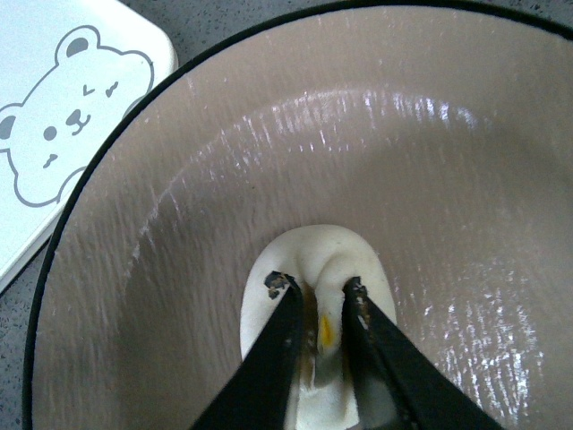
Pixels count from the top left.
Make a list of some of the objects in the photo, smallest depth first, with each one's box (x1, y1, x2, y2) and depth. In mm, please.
1. beige plate: [32, 6, 573, 429], 126 mm
2. white bear board: [0, 0, 177, 292], 227 mm

